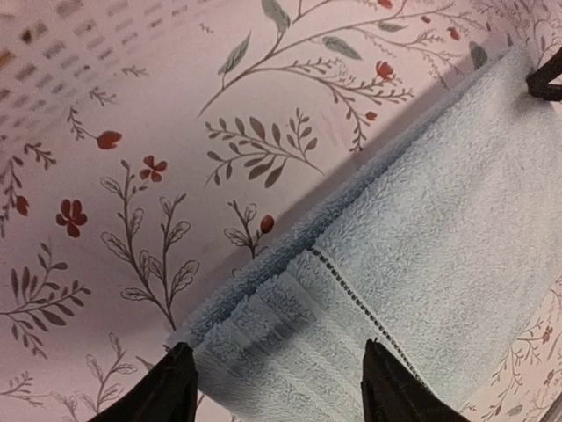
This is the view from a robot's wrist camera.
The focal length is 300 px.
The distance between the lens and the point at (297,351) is 4.5 in.
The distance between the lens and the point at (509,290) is 5.5 in.
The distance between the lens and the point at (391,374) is 2.8 in.
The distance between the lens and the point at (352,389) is 4.7 in.
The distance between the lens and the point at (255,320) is 4.4 in.
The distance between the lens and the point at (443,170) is 5.2 in.
